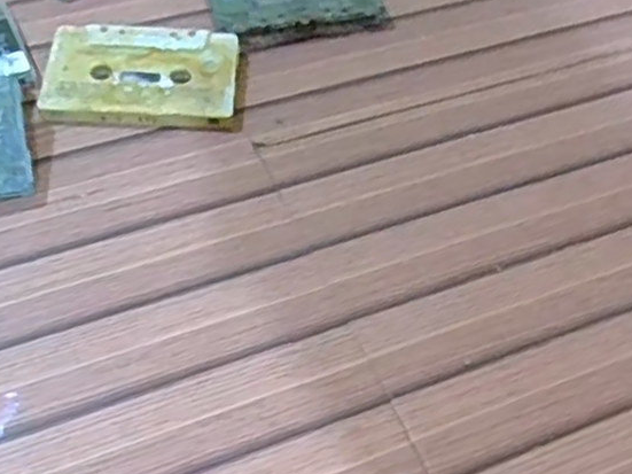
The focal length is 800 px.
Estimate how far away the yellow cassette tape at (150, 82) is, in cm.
42.9
